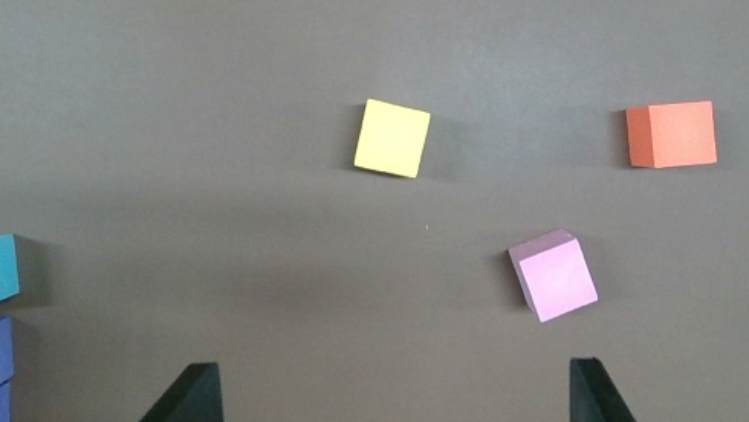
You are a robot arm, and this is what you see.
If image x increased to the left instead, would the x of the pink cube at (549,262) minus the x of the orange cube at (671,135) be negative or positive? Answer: Positive
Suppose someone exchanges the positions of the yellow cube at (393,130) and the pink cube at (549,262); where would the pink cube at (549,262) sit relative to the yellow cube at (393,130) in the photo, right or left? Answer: Left
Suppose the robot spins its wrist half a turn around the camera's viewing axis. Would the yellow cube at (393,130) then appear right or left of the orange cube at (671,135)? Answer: Right
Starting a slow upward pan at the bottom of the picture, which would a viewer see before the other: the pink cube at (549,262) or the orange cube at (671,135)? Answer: The pink cube
